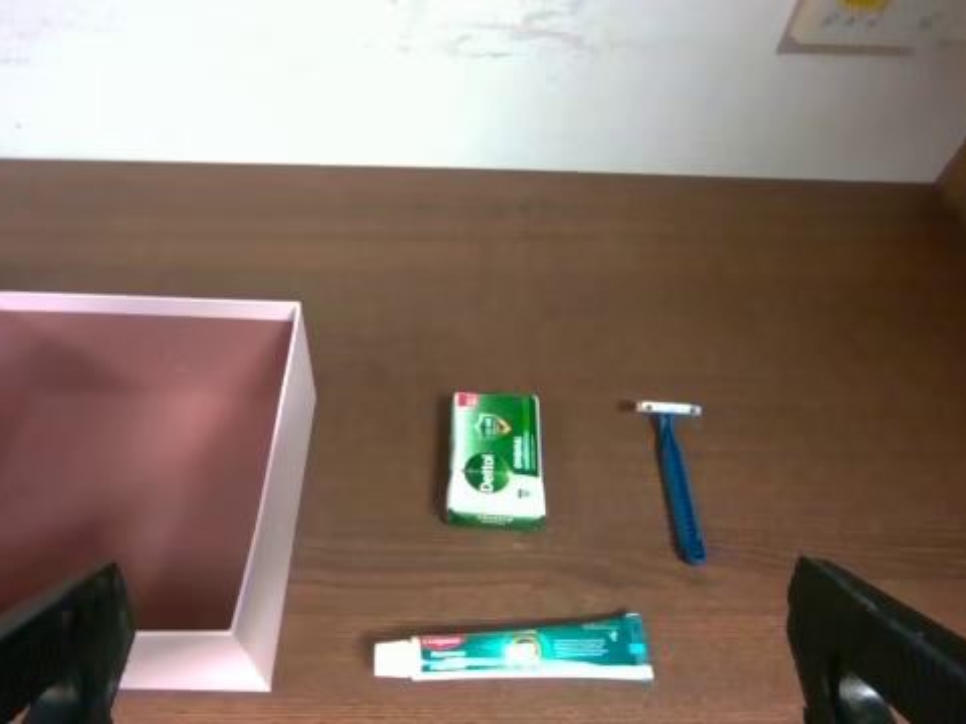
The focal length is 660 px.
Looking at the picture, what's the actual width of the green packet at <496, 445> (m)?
0.054 m wide.
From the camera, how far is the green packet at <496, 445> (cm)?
40.4 cm or so.
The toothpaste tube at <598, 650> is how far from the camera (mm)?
343 mm, roughly.
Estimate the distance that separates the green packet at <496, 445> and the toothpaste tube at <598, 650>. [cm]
12.8 cm
